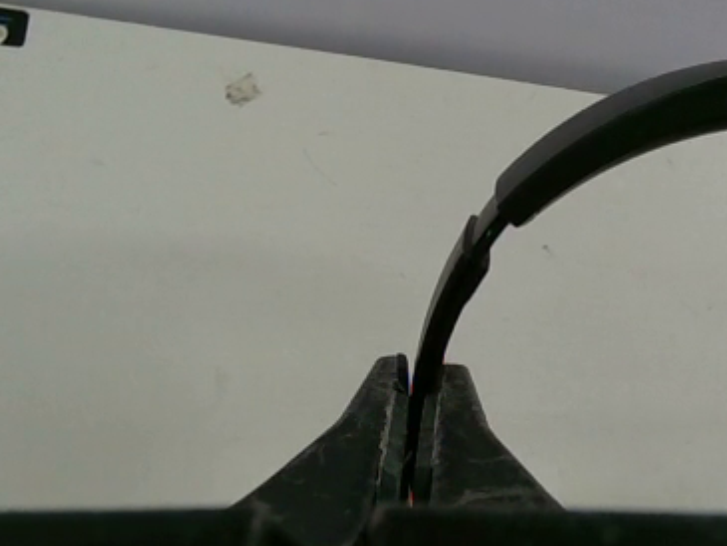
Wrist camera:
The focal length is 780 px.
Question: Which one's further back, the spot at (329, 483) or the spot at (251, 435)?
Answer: spot at (251, 435)

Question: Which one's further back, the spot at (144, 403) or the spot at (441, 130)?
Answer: spot at (441, 130)

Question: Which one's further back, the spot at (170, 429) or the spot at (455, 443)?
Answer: spot at (170, 429)

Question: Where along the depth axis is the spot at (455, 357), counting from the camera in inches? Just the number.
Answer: 21.9

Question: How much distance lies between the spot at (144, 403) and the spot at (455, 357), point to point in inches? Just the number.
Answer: 8.2

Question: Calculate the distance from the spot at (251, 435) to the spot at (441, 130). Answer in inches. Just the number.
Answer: 11.6

